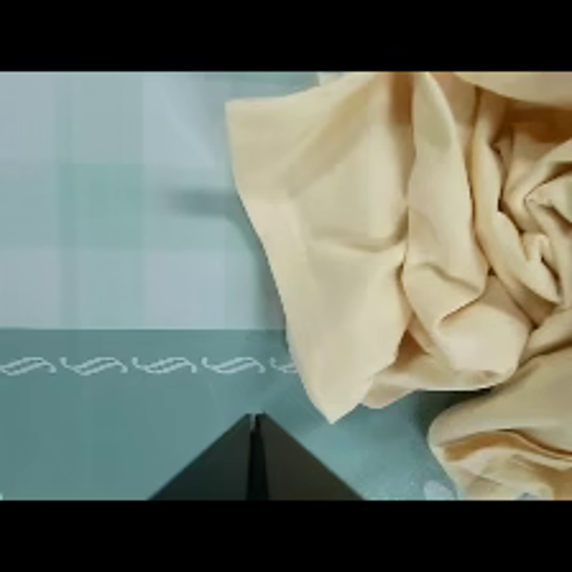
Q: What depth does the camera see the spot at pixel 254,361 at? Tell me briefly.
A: I'd estimate 319 mm.
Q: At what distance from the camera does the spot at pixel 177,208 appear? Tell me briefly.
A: About 296 mm.
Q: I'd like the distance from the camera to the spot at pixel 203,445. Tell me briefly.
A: It's roughly 325 mm from the lens.
